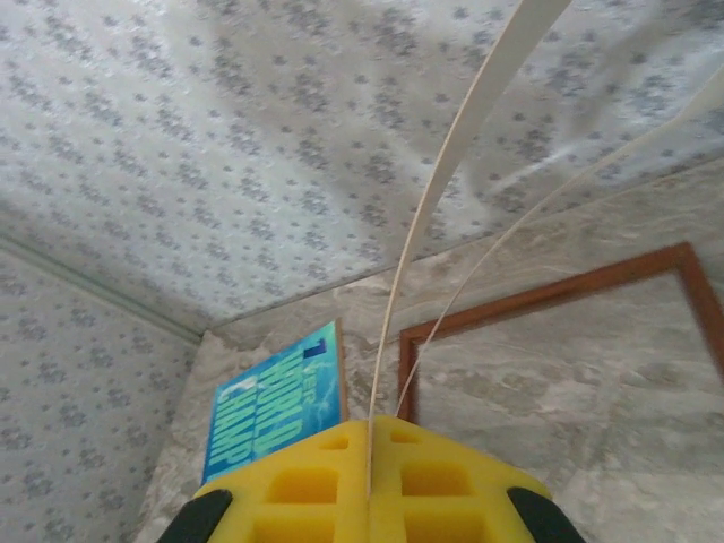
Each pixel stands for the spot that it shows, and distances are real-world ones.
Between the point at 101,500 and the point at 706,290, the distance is 38.5 in.
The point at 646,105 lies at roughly 17.4 in from the camera.
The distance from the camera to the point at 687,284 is 16.3 in.
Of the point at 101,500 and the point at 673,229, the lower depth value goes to the point at 673,229.
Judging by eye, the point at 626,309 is 17.3 in from the camera.
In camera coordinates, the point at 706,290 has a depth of 15.8 in.
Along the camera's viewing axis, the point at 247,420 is 28.7 in out.
